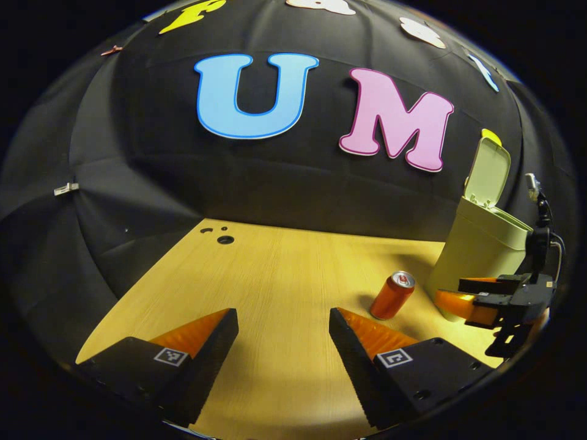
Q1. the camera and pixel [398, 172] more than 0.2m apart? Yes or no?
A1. yes

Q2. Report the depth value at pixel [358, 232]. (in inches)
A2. I'd estimate 26.8in.

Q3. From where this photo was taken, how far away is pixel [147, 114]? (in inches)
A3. The depth is 15.7in.

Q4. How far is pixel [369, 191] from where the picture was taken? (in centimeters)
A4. 58.2cm, roughly.

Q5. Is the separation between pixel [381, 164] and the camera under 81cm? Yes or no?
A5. yes

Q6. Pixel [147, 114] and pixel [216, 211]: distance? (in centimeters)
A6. Around 46.2cm.

